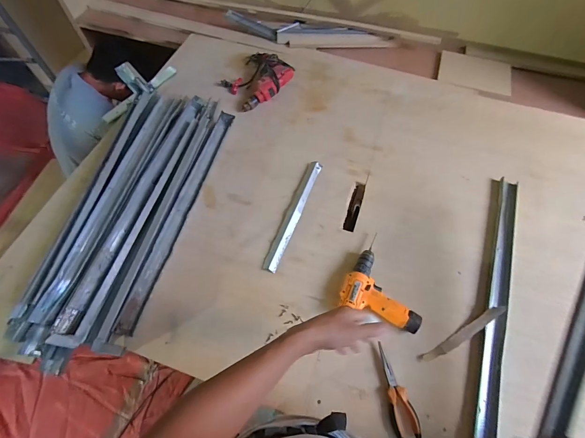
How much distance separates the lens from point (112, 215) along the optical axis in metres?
0.854

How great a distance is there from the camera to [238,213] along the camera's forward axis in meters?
0.944

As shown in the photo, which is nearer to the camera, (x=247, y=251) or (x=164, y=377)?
(x=247, y=251)

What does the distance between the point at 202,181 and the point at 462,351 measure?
0.851 meters

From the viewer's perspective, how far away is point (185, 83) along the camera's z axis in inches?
45.44

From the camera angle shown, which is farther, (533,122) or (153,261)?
(533,122)

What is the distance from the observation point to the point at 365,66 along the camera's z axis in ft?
4.146

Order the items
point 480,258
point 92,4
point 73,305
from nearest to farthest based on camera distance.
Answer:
point 73,305
point 480,258
point 92,4

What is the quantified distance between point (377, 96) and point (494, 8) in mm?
706

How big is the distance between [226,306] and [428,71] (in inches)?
54.54

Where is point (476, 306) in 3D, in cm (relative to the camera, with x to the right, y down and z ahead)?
(47.3, 22.6, 79.8)

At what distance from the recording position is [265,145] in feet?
3.441

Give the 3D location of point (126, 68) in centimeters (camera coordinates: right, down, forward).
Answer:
(-53.8, -48.8, 100.5)

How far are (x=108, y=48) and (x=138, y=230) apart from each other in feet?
3.006

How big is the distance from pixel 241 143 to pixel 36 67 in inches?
74.67

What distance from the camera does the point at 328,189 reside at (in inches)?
38.25

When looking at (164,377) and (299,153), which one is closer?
(299,153)

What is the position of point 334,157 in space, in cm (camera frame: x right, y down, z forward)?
(14.0, -20.2, 102.5)

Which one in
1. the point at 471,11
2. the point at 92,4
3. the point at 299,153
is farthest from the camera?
the point at 92,4

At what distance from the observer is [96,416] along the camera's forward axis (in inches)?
51.98

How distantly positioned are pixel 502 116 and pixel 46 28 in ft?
7.642

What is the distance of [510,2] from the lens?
1.256 metres

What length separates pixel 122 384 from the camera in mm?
1376
